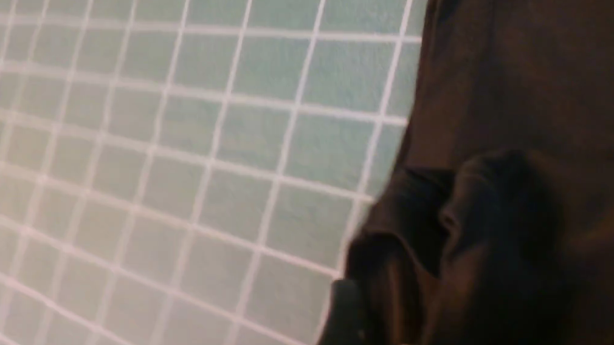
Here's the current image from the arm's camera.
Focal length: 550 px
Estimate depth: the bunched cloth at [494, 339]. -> 21.6 cm
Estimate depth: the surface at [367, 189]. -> 25.8 cm
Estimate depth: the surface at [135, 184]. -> 34.8 cm
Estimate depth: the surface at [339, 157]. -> 26.9 cm
